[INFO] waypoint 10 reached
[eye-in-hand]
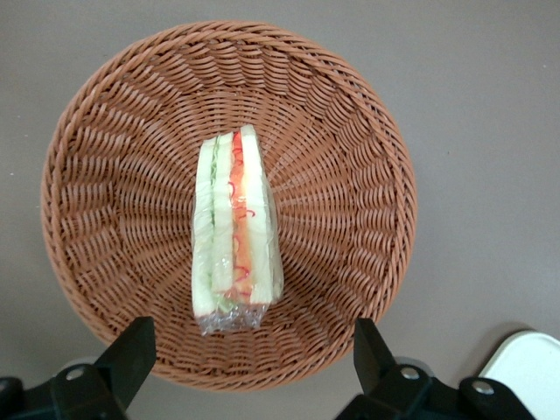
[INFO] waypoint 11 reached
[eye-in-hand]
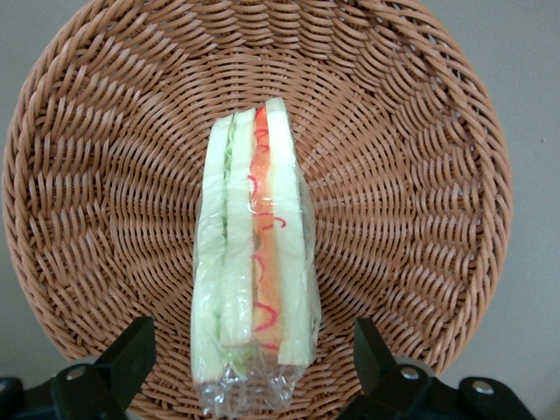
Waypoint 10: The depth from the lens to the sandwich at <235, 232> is 0.214 m.
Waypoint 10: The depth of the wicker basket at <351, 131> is 0.276 m.
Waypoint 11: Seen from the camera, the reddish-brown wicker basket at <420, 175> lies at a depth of 0.222 m.
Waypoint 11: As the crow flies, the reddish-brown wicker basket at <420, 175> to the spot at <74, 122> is 0.220 m.
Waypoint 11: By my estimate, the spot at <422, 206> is 0.224 m from the camera.
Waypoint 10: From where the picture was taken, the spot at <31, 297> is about 0.330 m away.
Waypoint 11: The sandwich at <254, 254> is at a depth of 0.142 m.
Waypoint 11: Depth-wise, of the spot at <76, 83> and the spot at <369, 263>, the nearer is the spot at <76, 83>.
